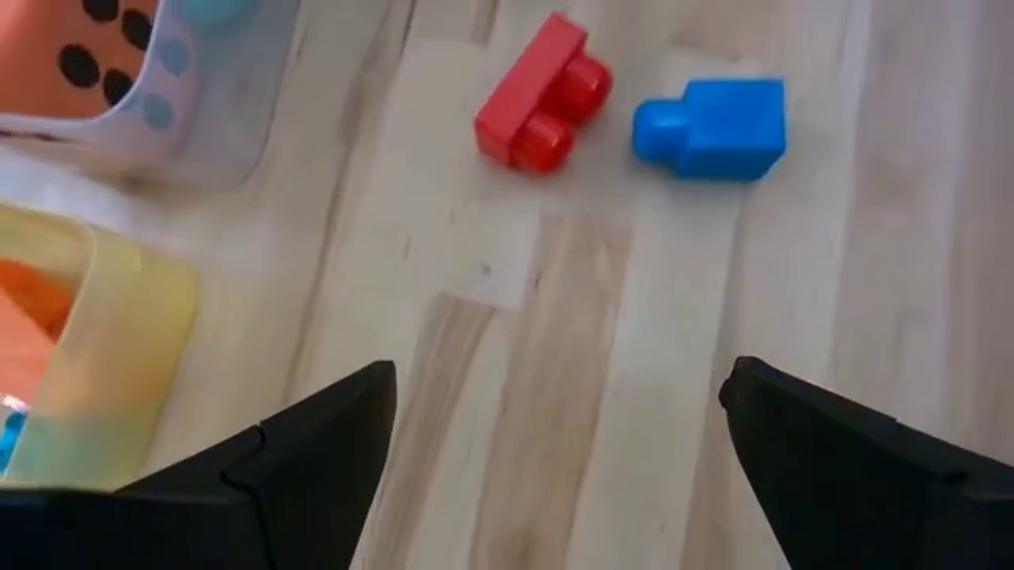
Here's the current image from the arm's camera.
After a horizontal mirror of the image, is the red block @ (550, 94) found to the left or right of the orange block @ (26, 342)?
left
Which way do you tap the blue block @ (709, 133), left or right in this view, to open the gap between it and the red block @ (550, 94)?
right
Shove the blue block @ (709, 133) toward the orange block @ (26, 342): does it go left or right in this picture?
left
